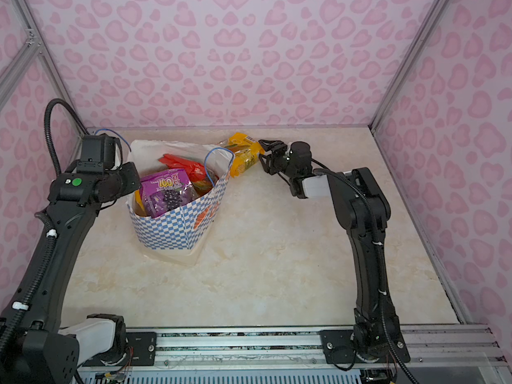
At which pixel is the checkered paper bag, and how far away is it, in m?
(183, 234), 0.751 m
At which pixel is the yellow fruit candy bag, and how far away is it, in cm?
(140, 207), 82.3 cm
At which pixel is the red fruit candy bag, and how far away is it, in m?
(197, 172), 0.862 m
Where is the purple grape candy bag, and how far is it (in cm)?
(163, 192), 77.9 cm
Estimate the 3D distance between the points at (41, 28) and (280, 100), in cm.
83.4
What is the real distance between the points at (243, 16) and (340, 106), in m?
0.541
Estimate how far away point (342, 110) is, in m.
1.220
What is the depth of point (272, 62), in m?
1.048
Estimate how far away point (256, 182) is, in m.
1.081
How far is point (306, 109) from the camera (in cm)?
121.1
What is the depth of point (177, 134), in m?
1.225
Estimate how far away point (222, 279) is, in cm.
86.2
